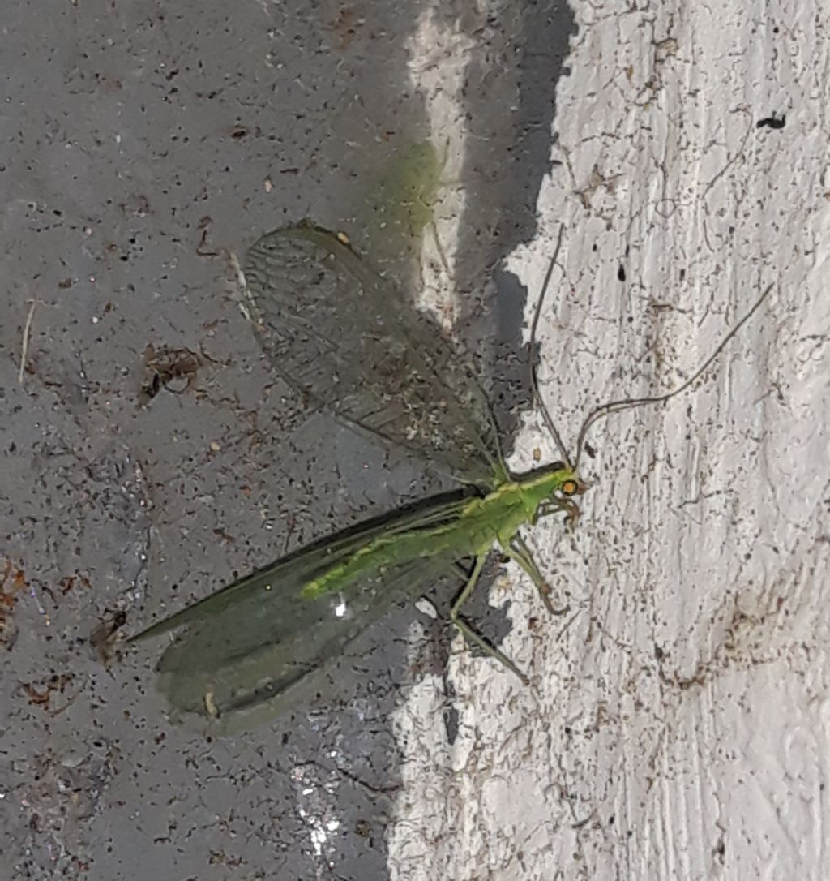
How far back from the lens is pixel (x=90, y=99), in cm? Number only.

6.0

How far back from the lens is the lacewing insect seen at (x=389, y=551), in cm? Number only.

6.0

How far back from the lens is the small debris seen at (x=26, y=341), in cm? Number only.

6.1

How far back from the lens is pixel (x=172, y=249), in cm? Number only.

6.1

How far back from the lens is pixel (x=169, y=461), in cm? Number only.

6.2

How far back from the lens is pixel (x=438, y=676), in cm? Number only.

6.2

